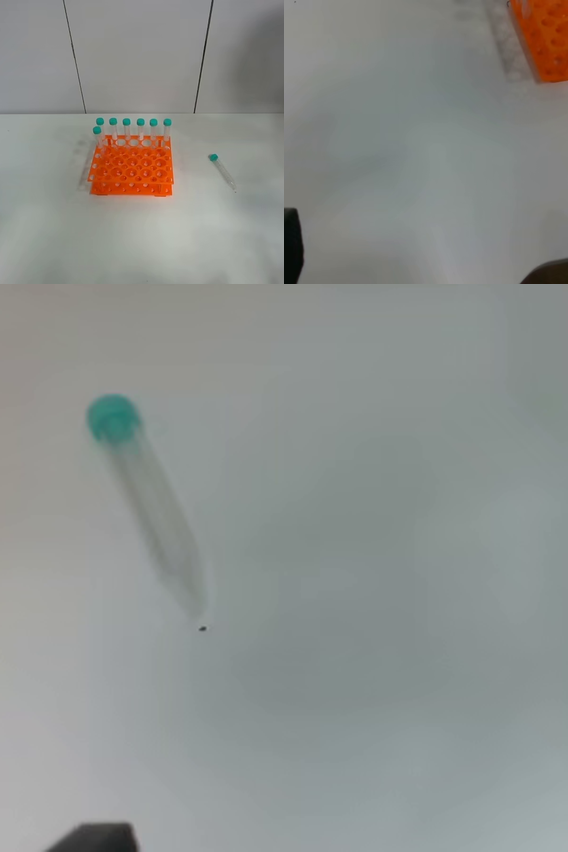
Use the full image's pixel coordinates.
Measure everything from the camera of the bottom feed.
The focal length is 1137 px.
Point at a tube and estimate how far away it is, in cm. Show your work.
Location: (150, 508)
Edge pixels: (137, 520), (179, 500)
Size in the image = √((179 - 137)² + (520 - 500)²) = 47 px
Physical size ≈ 2.0 cm
Depth = focal length · physical size / size in the image = 1137 · 2.0 / 47 = 48.4 cm
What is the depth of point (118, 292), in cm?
56.7
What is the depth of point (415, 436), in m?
0.501
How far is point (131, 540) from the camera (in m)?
0.474
